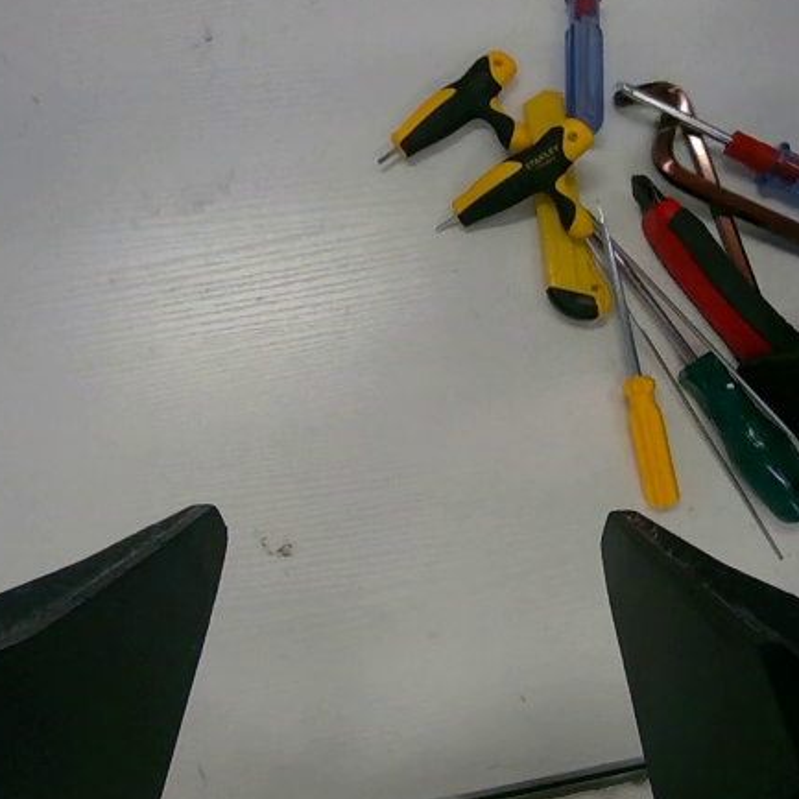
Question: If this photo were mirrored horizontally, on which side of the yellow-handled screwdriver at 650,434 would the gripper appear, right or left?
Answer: right

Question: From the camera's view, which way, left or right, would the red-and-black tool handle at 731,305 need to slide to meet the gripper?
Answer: left

